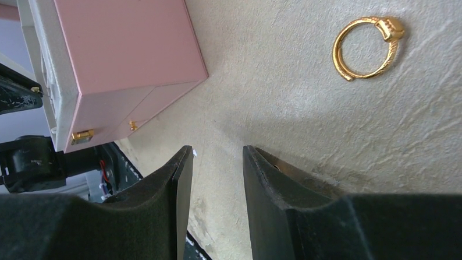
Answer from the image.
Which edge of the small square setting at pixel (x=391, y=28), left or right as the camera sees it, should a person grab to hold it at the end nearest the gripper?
Left

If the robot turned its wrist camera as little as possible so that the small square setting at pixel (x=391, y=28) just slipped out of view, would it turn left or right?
Left

